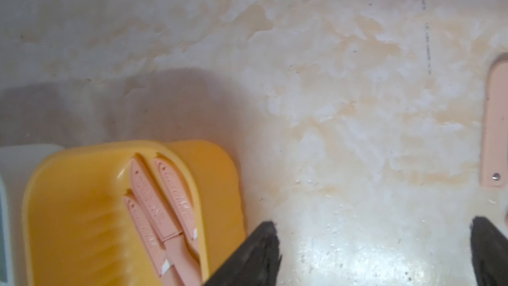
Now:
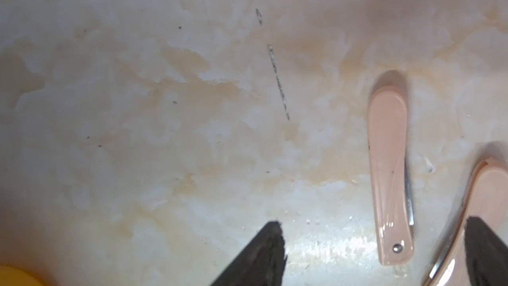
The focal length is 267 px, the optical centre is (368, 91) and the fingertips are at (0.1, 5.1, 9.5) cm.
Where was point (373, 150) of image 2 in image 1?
[489, 103]
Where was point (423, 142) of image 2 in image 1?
out of view
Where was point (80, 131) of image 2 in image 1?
[287, 60]
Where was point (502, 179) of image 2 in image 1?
out of view
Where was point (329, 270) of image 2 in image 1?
[439, 188]
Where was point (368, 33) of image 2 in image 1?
[495, 25]
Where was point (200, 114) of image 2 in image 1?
[370, 62]
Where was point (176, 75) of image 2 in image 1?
[360, 34]
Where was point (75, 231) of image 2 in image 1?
[263, 129]
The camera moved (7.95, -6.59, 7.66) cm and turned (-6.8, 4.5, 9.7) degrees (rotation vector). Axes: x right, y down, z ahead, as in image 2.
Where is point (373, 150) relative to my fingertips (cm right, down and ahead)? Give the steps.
In image 1: (489, 103)
Lens distortion: small
With the camera's turn undone = (489, 103) rotated by (6.8, -4.5, -9.7) degrees = (463, 53)
Disparity in y = 53 − 150 = -97 px
Pixels from centre = 53 − 91 = -38 px
Depth = (focal length × move down − pixels from centre × move ahead) ÷ disparity = (267 × (-6.59) − (-38) × 7.66) ÷ (-97) = (-1759.53 − (-291.08)) ÷ (-97) = -1468.45 ÷ (-97) = 15.1 cm
Right of the camera ≈ 0.3 cm
Down from the camera ≈ 3.2 cm
From the fingertips = (right, down, depth) − fingertips = (0.3, 3.2, 15.1) − (0.1, 5.1, 9.5) = (0.2, -1.9, 5.6) cm
If I closed now, would that point be between the fingertips? no
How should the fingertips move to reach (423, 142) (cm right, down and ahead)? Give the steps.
In image 1: out of view, so can't triangulate
Depth by eye ≈ 15.9 cm
Right of the camera ≈ 3.3 cm
Down from the camera ≈ 2.8 cm
From the fingertips = (right, down, depth) − fingertips = (3.3, 2.8, 15.9) − (0.1, 5.1, 9.5) = (3.2, -2.3, 6.4) cm
If I closed now, would that point be between the fingertips? no
